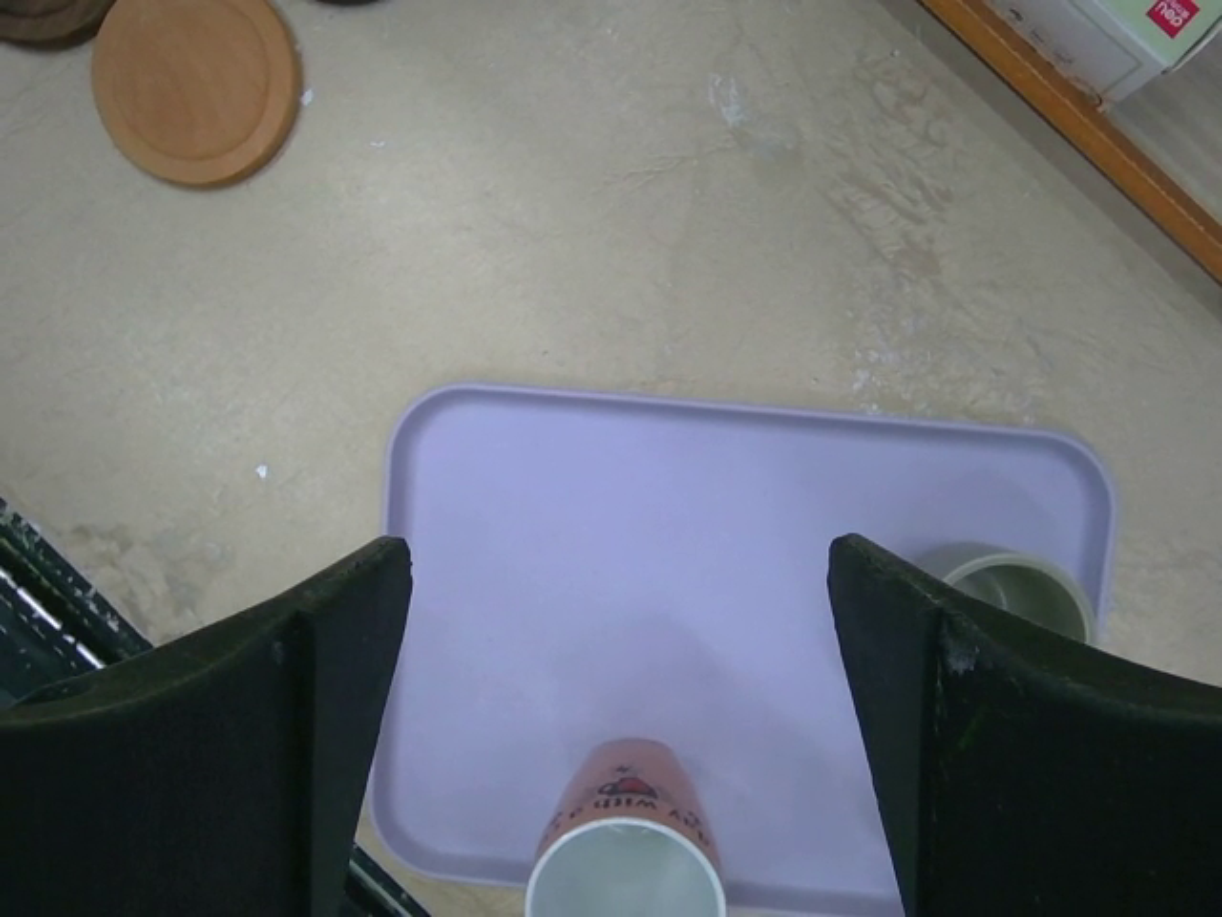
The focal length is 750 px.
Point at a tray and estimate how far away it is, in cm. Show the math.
Location: (621, 553)
Edges: (720, 847), (757, 407)
Size in the image = sqrt((757 - 720)**2 + (847 - 407)**2) = 442 px
Actual size ~ 19.8 cm
Distance = focal length * actual size / size in the image = 750 * 19.8 / 442 = 33.6 cm
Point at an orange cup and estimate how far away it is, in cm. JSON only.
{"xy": [625, 849], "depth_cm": 33.8}
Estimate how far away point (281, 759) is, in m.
0.093
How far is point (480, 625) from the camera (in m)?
0.335
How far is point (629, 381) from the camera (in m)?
0.327
